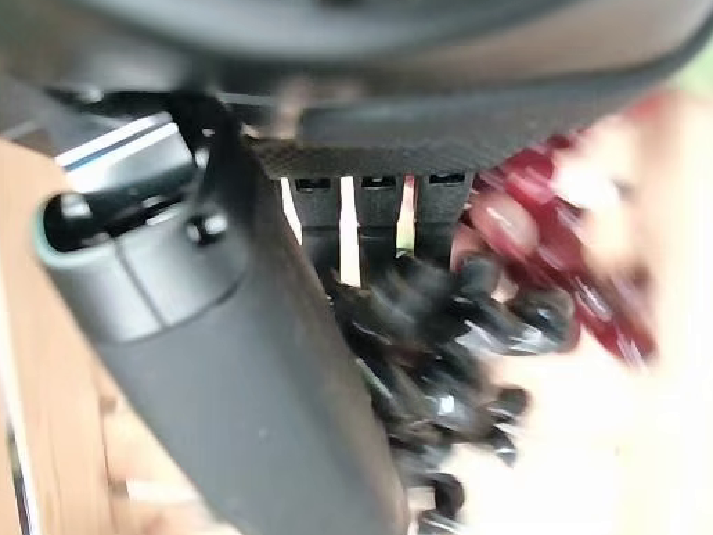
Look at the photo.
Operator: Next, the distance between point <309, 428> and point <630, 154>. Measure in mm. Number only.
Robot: 177
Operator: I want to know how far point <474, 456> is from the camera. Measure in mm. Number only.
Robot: 234
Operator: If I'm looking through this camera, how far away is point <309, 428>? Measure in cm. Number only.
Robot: 6.6
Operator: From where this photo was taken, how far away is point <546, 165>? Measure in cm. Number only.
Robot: 17.6
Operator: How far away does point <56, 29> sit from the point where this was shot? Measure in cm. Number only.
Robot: 4.0
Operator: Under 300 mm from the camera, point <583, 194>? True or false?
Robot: True
